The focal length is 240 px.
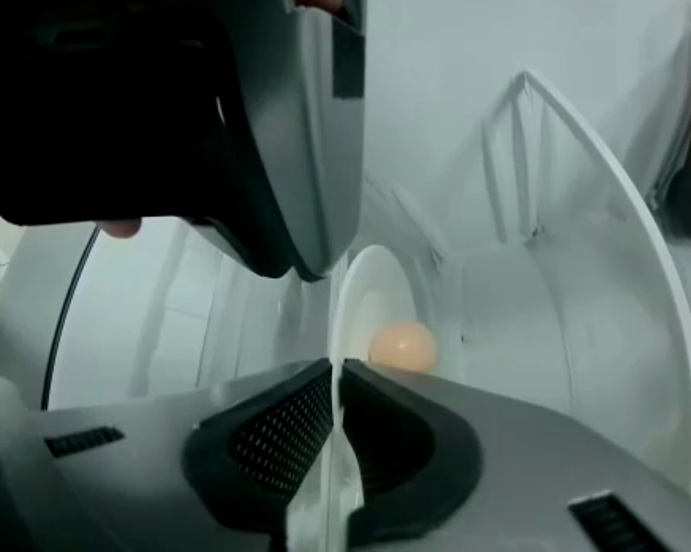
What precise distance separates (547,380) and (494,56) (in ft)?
1.206

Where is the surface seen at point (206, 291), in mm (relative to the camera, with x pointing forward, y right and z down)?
(218, -138, 18)

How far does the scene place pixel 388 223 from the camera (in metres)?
0.297

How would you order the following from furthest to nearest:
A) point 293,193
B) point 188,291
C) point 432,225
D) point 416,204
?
point 432,225 → point 416,204 → point 188,291 → point 293,193

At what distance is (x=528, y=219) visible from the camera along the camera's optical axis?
27.5cm

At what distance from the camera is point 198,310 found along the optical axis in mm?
209

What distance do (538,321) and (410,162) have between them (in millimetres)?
284

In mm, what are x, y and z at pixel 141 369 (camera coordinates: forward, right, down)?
(157, -167, 82)

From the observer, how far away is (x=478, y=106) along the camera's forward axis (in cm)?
15.2

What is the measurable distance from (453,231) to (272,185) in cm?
31.3

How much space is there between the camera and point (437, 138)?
0.186 metres

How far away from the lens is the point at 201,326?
0.209 meters

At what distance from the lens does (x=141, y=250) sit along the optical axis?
17.4cm

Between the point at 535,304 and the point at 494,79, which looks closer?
the point at 494,79

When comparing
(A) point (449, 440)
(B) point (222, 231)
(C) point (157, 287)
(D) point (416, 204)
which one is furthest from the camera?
(D) point (416, 204)

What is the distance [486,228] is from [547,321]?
160 millimetres

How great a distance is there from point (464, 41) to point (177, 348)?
331 millimetres

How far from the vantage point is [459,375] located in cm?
32.7

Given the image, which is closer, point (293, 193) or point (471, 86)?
point (293, 193)

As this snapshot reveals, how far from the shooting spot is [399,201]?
26.5 cm

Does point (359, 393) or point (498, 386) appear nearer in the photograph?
point (359, 393)

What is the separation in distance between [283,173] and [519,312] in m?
0.376

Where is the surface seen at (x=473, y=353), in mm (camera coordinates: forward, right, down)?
(330, 190, 118)
